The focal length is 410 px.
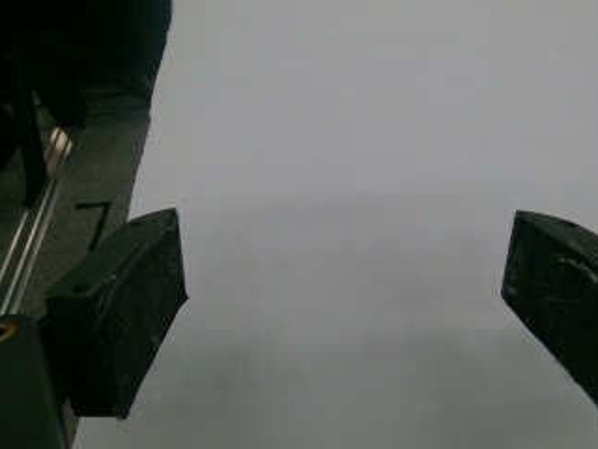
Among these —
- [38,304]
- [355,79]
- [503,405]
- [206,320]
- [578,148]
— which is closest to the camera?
[503,405]

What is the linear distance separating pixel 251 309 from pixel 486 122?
5.05 inches

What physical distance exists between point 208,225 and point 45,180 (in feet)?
4.093

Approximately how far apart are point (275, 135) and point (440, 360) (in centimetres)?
11.2

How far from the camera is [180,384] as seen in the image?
11.5cm

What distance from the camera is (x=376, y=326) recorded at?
12.5cm

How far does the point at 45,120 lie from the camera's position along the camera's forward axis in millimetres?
1291

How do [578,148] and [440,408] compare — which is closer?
[440,408]

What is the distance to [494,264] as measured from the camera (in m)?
0.136

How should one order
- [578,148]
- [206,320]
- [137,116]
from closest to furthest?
[206,320], [578,148], [137,116]

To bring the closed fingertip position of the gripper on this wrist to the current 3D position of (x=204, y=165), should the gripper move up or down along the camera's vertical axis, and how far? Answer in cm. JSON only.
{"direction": "up", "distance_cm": 3.1}

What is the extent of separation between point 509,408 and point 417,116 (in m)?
0.121

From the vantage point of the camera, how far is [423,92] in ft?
0.622

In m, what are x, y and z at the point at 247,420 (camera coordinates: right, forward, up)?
(-0.014, 0.112, -0.054)

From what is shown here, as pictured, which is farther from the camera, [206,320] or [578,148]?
[578,148]

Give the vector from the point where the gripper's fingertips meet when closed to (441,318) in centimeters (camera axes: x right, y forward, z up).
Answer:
(3.3, 1.2, -2.3)

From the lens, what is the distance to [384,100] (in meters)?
0.188

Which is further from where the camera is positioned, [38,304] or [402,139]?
[38,304]

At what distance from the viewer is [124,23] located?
1204 millimetres

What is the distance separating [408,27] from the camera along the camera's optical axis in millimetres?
226

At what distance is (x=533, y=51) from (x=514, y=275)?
0.166 metres

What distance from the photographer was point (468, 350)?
0.385 ft

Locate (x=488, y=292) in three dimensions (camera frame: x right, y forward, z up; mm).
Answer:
(61, 130, -22)

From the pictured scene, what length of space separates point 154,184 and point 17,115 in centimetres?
115.1

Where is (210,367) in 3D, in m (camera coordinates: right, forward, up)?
(-0.027, 0.121, -0.043)

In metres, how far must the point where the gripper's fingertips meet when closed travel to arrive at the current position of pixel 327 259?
0.029

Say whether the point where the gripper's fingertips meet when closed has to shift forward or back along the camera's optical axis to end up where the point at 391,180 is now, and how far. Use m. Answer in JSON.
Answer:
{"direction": "forward", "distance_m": 0.047}
